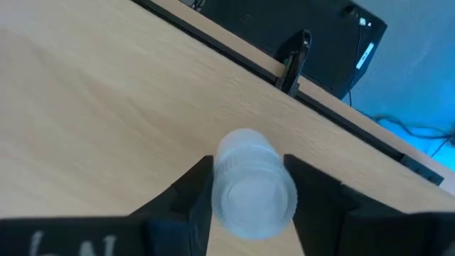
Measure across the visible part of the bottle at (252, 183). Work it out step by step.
Physical size ≈ 2.9 cm
Endpoints: (213, 183), (293, 183)
Size in pixels = 293 - 213 = 80 px
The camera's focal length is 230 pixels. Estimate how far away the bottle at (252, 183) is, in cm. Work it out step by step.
Distance = focal length * physical size / size in pixels = 230 * 2.9 / 80 = 8.3 cm
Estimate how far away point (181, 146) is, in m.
0.134
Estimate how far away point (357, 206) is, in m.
0.062
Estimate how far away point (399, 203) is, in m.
0.141
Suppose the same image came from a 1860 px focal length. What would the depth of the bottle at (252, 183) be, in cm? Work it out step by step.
Distance = focal length * physical size / size in pixels = 1860 * 2.9 / 80 = 67.4 cm
